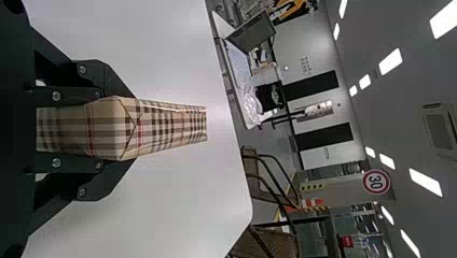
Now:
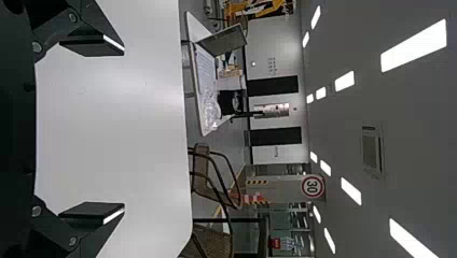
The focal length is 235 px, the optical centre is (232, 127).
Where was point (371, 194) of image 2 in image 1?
[452, 181]
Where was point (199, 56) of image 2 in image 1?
[231, 51]
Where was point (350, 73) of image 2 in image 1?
[396, 51]
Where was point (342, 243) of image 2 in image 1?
[426, 246]
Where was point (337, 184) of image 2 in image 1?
[406, 176]
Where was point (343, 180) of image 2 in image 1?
[412, 171]
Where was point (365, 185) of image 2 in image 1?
[443, 172]
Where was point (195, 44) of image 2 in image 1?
[225, 40]
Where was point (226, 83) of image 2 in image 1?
[262, 77]
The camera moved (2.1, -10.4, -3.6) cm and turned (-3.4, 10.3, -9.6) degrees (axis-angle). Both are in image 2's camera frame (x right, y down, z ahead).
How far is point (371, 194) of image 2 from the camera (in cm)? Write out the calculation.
In image 1: (452, 181)
Lens distortion: small
With the camera's turn undone = (452, 181) rotated by (3.4, -10.3, 9.6) degrees = (373, 188)
Disparity in y = 188 - 194 = -6 px, too small to triangulate
Depth ≈ 402.2 cm
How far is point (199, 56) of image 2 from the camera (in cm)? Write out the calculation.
In image 1: (231, 51)
Lens distortion: small
With the camera's turn undone = (231, 51) rotated by (3.4, -10.3, 9.6) degrees = (202, 32)
Disparity in y = 32 - 56 = -24 px
Pixels from centre = 32 - 127 = -95 px
Depth = (focal length × move down - pixels from centre × move ahead) / disparity = (235 × (-10.4) - (-95) × (-3.6)) / (-24) = (-2444 - 342) / (-24) = -2786 / (-24) = 116.1 cm
